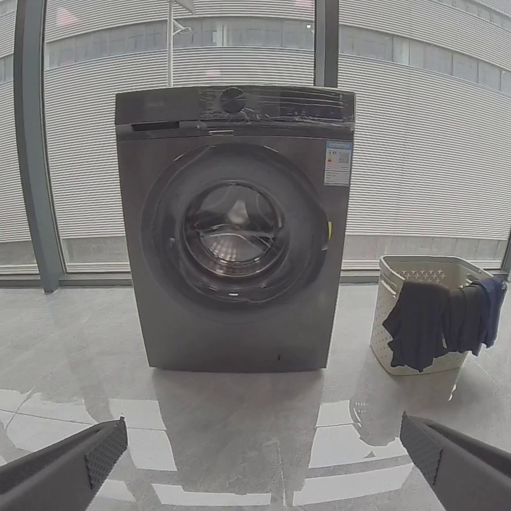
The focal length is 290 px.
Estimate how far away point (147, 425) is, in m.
0.727
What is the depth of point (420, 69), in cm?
123.6
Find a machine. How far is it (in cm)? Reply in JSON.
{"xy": [233, 178], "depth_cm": 69.3}
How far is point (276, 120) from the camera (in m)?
0.630
